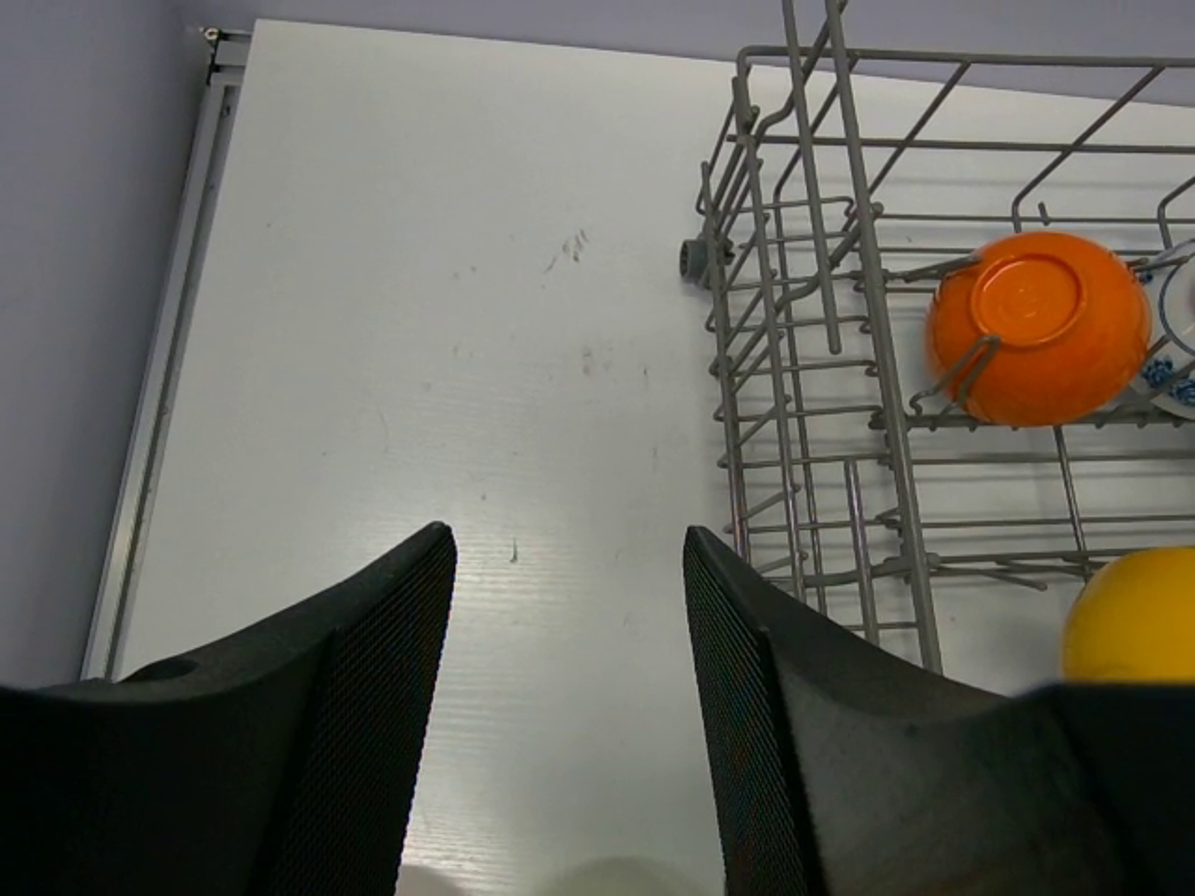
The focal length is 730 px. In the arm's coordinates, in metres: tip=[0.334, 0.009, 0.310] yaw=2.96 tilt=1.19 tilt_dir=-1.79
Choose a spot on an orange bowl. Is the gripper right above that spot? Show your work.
Orange bowl: pixel (1065, 307)
Going straight down, the gripper lands at: (541, 633)
Error right in the picture ~ 0.264 m
Error up in the picture ~ 0.161 m
Picture right, in the arm's axes = (cos(yaw), sin(yaw)) = (cos(2.96), sin(2.96)) = (-0.984, 0.181)
Picture up, in the arm's axes = (-sin(yaw), cos(yaw)) = (-0.181, -0.984)
Move = error right * picture right + error up * picture up = 0.264 * (-0.984, 0.181) + 0.161 * (-0.181, -0.984) = (-0.289, -0.111) m
Goal = tip + move = (0.334, 0.009) + (-0.289, -0.111) = (0.045, -0.102) m
Distance to move = sqrt((-0.289)**2 + (-0.111)**2) = 0.310 m
Lined up (within 0.02 m)? 0.310 >= 0.02, so no
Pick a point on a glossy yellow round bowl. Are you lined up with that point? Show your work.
Glossy yellow round bowl: pixel (1130, 626)
Going straight down, the gripper lands at: (541, 633)
Error right in the picture ~ 0.266 m
Error up in the picture ~ -0.001 m
Picture right, in the arm's axes = (cos(yaw), sin(yaw)) = (cos(2.96), sin(2.96)) = (-0.984, 0.181)
Picture up, in the arm's axes = (-sin(yaw), cos(yaw)) = (-0.181, -0.984)
Move = error right * picture right + error up * picture up = 0.266 * (-0.984, 0.181) + (-0.001) * (-0.181, -0.984) = (-0.262, 0.049) m
Goal = tip + move = (0.334, 0.009) + (-0.262, 0.049) = (0.072, 0.058) m
Distance to move = sqrt((-0.262)**2 + 0.049**2) = 0.267 m
Lined up (within 0.02 m)? 0.267 >= 0.02, so no
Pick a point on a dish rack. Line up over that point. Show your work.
Dish rack: pixel (831, 378)
Going straight down, the gripper lands at: (541, 633)
Error right in the picture ~ 0.186 m
Error up in the picture ~ 0.166 m
Picture right, in the arm's axes = (cos(yaw), sin(yaw)) = (cos(2.96), sin(2.96)) = (-0.984, 0.181)
Picture up, in the arm's axes = (-sin(yaw), cos(yaw)) = (-0.181, -0.984)
Move = error right * picture right + error up * picture up = 0.186 * (-0.984, 0.181) + 0.166 * (-0.181, -0.984) = (-0.213, -0.130) m
Goal = tip + move = (0.334, 0.009) + (-0.213, -0.130) = (0.121, -0.121) m
Distance to move = sqrt((-0.213)**2 + (-0.130)**2) = 0.250 m
Lined up to begin with (within 0.02 m)? 0.250 >= 0.02, so no
